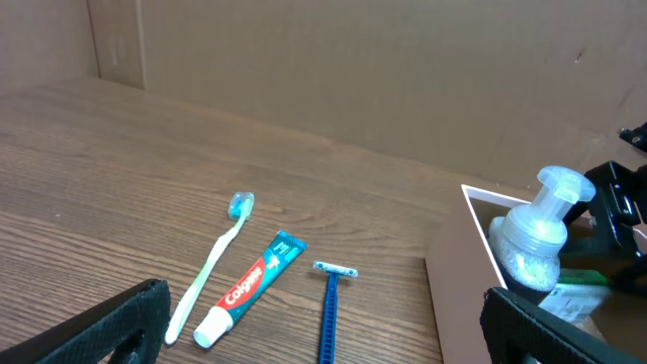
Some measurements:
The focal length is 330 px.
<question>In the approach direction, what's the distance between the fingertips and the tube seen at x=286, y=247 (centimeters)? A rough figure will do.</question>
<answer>20</answer>
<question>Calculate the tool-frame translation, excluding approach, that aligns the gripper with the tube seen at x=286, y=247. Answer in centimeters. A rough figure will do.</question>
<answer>left: 4 / down: 14</answer>
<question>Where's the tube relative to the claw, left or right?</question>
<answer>left</answer>
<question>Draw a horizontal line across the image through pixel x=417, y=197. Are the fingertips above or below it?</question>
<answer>below</answer>
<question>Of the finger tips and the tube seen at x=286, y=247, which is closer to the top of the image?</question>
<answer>the tube seen at x=286, y=247</answer>
